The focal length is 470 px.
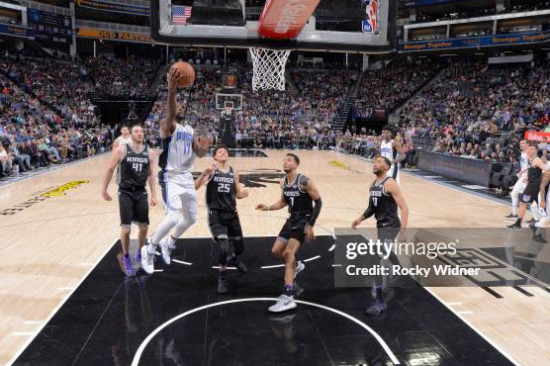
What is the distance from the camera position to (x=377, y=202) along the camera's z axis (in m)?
5.24

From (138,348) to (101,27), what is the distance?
3912 cm

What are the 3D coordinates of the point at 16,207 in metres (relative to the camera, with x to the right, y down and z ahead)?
(-5.92, 0.56, 10.70)

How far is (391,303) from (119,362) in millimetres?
2991

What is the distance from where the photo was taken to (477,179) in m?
14.8

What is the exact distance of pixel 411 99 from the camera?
35.8 meters

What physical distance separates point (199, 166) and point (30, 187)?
692cm

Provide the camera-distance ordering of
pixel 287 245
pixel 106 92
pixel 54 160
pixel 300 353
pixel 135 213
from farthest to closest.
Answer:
pixel 106 92 → pixel 54 160 → pixel 135 213 → pixel 287 245 → pixel 300 353

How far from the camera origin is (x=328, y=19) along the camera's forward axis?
33.8ft

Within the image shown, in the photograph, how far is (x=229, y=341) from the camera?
4303mm

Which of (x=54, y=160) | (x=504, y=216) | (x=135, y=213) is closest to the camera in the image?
(x=135, y=213)

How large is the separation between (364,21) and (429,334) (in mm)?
8004

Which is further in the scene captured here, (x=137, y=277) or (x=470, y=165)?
(x=470, y=165)

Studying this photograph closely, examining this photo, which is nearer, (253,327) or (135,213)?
(253,327)

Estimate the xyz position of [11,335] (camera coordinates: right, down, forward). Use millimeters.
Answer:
(-2506, 1454, 4428)

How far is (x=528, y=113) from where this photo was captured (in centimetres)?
2437

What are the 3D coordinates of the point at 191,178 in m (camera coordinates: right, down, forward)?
(-1.08, -0.06, 6.03)

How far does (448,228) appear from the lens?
906 centimetres

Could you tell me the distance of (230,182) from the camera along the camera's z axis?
19.2ft

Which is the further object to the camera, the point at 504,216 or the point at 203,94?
the point at 203,94

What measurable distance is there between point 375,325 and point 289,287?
0.98 metres

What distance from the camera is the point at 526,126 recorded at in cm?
2192

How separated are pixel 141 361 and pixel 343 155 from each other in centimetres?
2290
